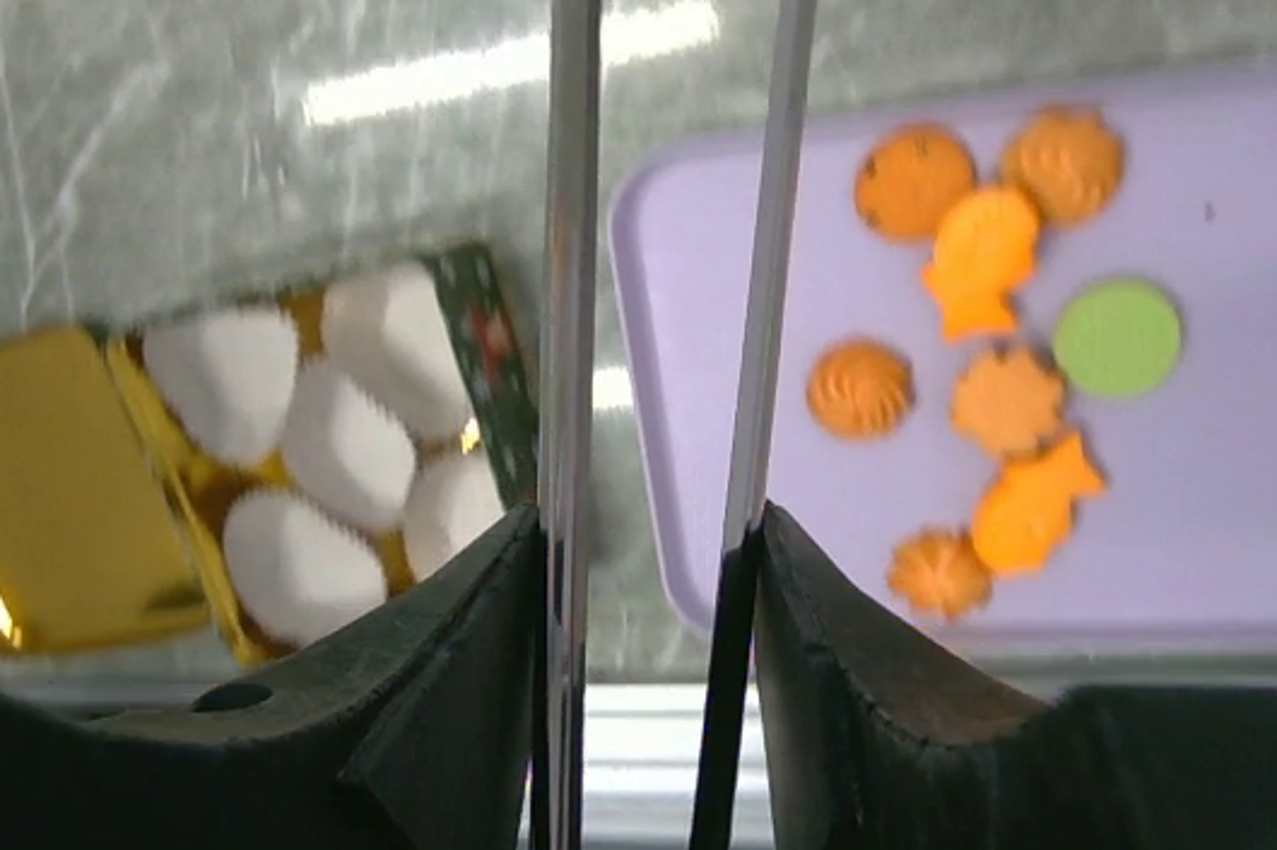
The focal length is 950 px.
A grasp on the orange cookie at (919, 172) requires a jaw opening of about 4.3 cm.
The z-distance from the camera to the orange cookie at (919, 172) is 34.9 cm.
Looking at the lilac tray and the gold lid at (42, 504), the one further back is the gold lid.
